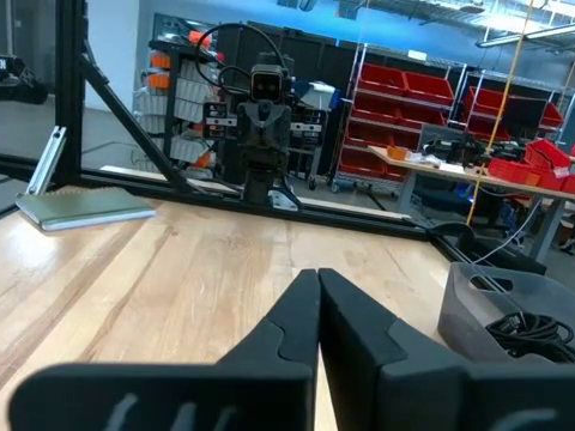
### Estimate how far from the lens the point at (538, 171) is. I need it in cm.
263 cm.

### closest to cam between the point at (312, 187) and the point at (282, 347)?
The point at (282, 347).

### Work out which of the point at (289, 217) and the point at (249, 255) is closer to the camera.
The point at (249, 255).

### What distance separates the point at (32, 38) from the point at (282, 347) (cm)?
657 cm.

### Can you tell how far the point at (32, 38) is from the camera (cm)?
510 cm.

### Could you estimate how far the point at (404, 92) is from the camera (cm)?
447 cm.

